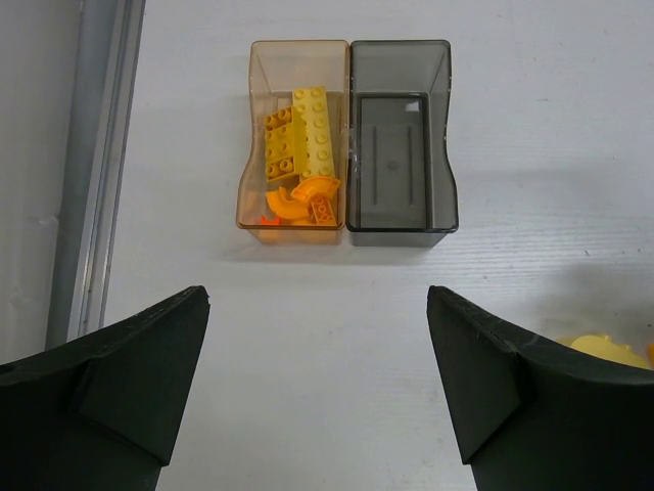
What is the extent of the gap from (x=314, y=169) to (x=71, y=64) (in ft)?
1.141

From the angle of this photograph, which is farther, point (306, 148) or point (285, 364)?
point (306, 148)

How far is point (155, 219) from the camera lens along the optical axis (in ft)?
1.198

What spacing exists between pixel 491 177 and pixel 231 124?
247 millimetres

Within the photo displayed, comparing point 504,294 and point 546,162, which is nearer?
point 504,294

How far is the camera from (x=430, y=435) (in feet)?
1.028

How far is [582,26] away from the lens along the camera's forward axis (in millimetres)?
387

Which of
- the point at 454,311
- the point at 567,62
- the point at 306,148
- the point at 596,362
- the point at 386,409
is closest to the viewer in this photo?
the point at 596,362

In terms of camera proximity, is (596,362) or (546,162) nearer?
(596,362)

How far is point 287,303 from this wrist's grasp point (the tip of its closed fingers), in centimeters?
19.7

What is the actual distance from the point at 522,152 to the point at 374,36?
18.4 cm

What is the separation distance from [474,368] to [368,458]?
0.250 m

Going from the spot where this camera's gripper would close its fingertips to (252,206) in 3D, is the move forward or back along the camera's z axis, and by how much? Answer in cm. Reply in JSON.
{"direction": "forward", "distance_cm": 17.6}

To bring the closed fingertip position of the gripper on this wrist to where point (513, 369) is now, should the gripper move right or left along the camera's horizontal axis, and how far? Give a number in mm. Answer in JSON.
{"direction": "right", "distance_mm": 42}

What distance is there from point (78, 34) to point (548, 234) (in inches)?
22.74

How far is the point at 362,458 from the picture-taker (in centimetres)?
31.2

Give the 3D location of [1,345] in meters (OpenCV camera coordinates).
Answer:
(-0.294, 0.084, 0.354)

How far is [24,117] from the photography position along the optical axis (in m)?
0.389

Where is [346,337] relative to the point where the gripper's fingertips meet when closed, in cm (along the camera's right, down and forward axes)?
(2.0, 5.5, 18.4)

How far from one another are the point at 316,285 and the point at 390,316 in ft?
0.223

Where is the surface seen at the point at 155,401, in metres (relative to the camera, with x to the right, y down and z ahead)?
(-0.047, 0.040, 0.106)

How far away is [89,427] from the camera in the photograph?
7.8 cm

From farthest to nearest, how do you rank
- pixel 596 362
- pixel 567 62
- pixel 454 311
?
1. pixel 567 62
2. pixel 454 311
3. pixel 596 362

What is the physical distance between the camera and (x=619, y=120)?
14.30 inches

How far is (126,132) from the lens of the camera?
0.389 m

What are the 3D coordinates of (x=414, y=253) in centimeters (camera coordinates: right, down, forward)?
(7.3, 0.2, 34.6)

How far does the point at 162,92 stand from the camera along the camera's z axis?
39.5 centimetres
